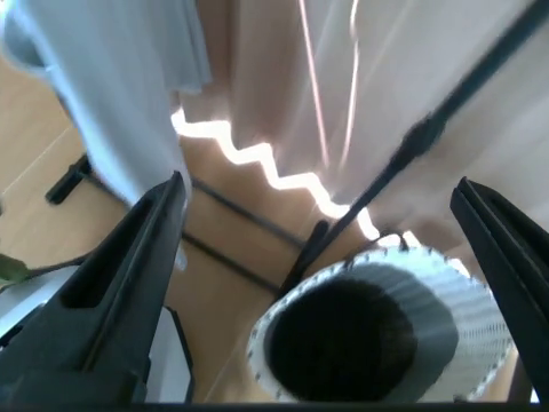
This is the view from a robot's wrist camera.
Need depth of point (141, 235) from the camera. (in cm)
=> 11 cm
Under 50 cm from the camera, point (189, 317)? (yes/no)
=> no
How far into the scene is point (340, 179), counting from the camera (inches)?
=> 45 in
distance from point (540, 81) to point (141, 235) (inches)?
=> 28 in
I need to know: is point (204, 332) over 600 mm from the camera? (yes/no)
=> yes
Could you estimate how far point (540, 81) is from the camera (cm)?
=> 59 cm
